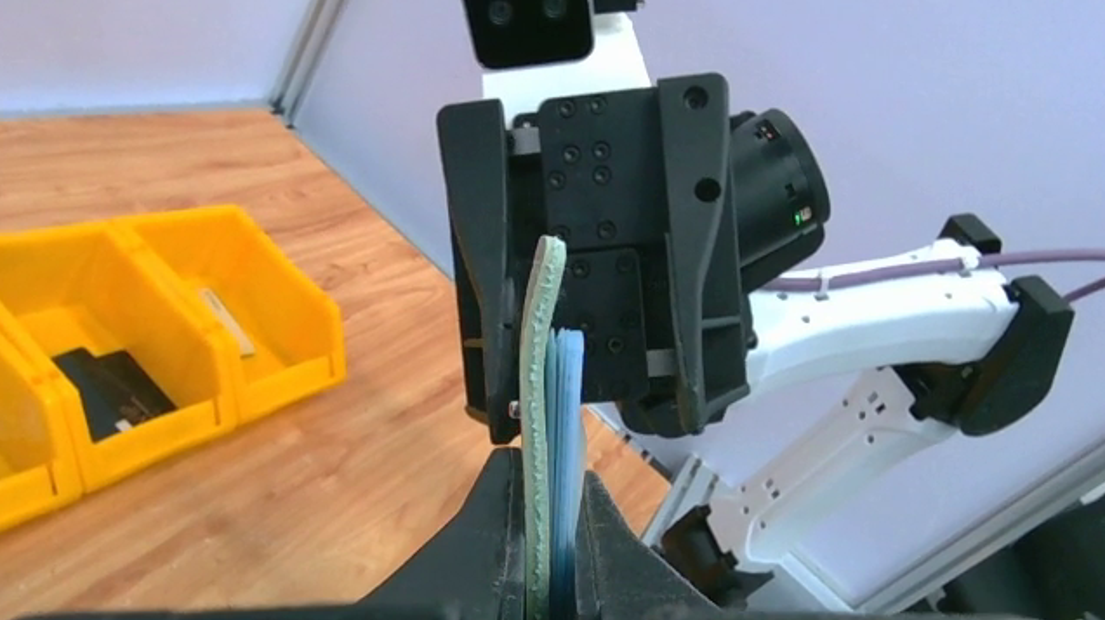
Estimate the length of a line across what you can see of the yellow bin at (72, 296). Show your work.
Actual size ≈ 18.5 cm
Edge pixels: (40, 229), (181, 450)
Apparent size = √((181 − 40)² + (450 − 229)²) = 262 px
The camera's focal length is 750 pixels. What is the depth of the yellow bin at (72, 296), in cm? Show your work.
Depth = focal length × actual size / apparent size = 750 × 18.5 / 262 = 53.0 cm
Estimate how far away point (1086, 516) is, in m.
2.43
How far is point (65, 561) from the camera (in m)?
0.46
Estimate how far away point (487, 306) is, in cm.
19.9
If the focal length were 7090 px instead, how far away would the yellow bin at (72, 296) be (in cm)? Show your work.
Depth = focal length × actual size / apparent size = 7090 × 18.5 / 262 = 500.6 cm
